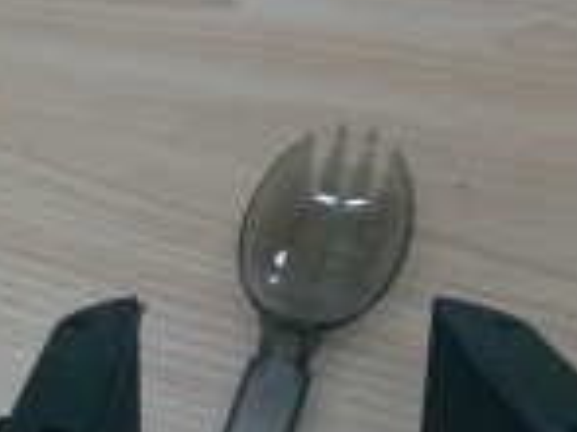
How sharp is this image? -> Somewhat blurry and low resolution
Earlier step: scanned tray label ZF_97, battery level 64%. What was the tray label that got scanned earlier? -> The scanned tray label was ZF_97.
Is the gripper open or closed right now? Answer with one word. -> Open
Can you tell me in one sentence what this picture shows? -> A smoky, see-through plastic spork lies on a light wood-grain surface between two dark gripper fingers.
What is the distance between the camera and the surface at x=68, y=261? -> 0.162 m
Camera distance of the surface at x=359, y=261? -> 0.157 m
